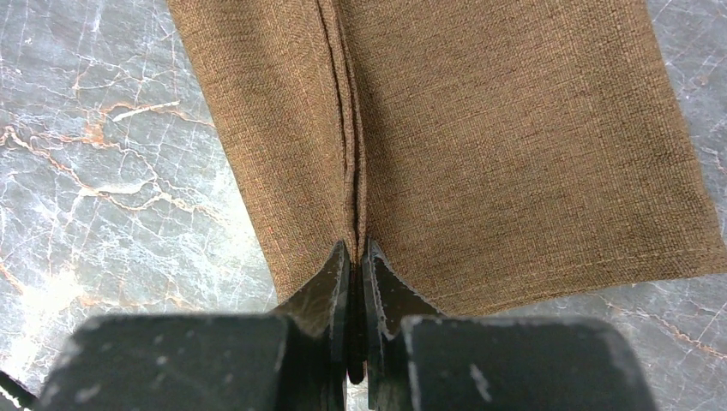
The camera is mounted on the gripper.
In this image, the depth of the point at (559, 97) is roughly 14.0 cm.
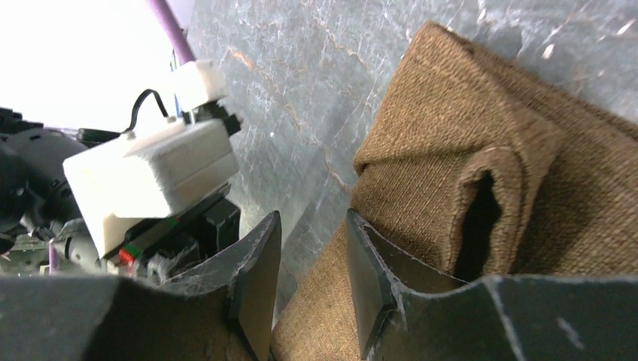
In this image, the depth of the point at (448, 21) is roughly 11.9 cm.
